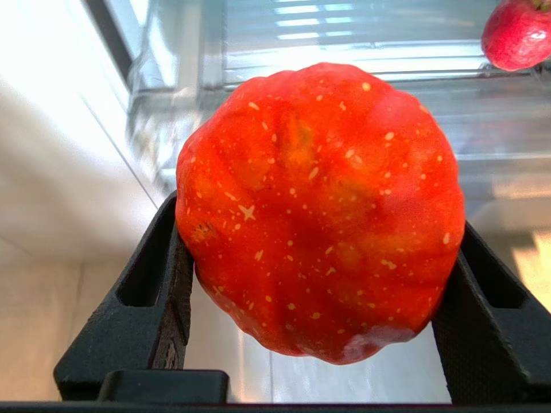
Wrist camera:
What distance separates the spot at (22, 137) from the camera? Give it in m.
0.618
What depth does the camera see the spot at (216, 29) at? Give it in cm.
46.0
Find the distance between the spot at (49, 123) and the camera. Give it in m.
0.592
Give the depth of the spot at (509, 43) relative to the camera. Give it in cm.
40.4
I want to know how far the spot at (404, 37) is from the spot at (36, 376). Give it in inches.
49.4
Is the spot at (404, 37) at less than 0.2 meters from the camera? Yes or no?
No
